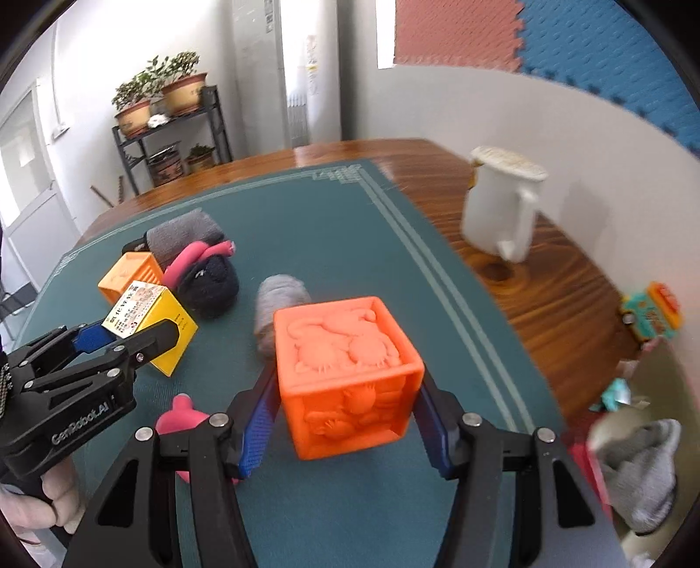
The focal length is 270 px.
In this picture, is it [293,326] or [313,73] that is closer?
[293,326]

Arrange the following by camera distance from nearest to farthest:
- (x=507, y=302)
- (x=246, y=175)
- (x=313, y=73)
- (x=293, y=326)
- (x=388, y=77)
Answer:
(x=293, y=326) < (x=507, y=302) < (x=246, y=175) < (x=388, y=77) < (x=313, y=73)

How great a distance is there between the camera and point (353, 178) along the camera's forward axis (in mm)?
401

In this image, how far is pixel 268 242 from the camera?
0.953 ft

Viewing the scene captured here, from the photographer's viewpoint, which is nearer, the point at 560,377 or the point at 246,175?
the point at 560,377

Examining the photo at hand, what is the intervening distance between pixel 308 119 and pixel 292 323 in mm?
1221

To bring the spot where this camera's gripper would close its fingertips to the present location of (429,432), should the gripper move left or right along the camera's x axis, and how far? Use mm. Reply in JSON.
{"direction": "right", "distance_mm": 28}

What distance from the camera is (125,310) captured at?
134 millimetres

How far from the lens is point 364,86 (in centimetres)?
91.9

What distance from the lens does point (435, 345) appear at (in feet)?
0.617

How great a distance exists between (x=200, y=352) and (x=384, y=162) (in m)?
0.452

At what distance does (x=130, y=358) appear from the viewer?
10.2cm

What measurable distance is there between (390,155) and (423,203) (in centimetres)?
22.6

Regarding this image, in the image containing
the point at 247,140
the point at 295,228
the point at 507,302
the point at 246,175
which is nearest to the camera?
the point at 507,302

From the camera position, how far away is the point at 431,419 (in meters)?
0.081

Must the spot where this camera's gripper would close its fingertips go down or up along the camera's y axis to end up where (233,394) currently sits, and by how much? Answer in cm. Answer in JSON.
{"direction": "down", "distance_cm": 3.1}

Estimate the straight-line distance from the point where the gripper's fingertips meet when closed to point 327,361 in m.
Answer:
0.034

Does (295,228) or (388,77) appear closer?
(295,228)

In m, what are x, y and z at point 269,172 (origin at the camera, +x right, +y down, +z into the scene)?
(-0.144, -0.242, 0.464)

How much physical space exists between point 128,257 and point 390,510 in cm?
31.1

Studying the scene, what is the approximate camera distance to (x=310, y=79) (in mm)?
878

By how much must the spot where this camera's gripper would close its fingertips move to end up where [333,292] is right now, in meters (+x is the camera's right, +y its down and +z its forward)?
(-0.010, -0.042, 0.102)

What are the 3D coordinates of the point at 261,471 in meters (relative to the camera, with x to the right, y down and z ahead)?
(-0.050, 0.105, 0.132)

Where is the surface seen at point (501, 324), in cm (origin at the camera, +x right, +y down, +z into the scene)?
(13.0, 2.2, 19.5)

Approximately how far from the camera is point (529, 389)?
6.02 inches

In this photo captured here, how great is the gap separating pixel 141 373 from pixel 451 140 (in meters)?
0.709

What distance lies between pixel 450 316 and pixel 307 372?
0.149m
